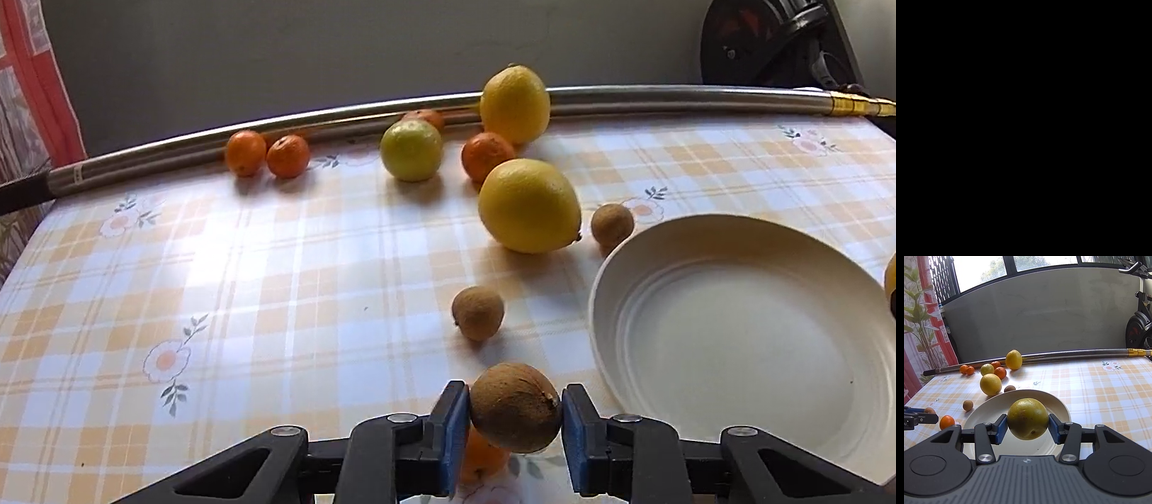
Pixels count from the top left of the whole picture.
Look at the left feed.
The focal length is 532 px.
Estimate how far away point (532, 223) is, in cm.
29.8
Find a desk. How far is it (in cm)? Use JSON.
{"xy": [238, 299], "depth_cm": 28.9}
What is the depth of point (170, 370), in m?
0.246
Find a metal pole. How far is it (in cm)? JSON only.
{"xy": [664, 100], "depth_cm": 48.2}
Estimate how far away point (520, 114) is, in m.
0.401
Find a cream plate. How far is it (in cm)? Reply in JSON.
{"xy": [876, 427], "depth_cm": 21.8}
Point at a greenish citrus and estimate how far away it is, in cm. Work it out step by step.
Location: (411, 149)
Edges: (379, 148), (443, 148)
Span in pixels = 443 - 379 = 64 px
Real span ~ 4.6 cm
Depth = focal length * real span / span in pixels = 532 * 4.6 / 64 = 38.2 cm
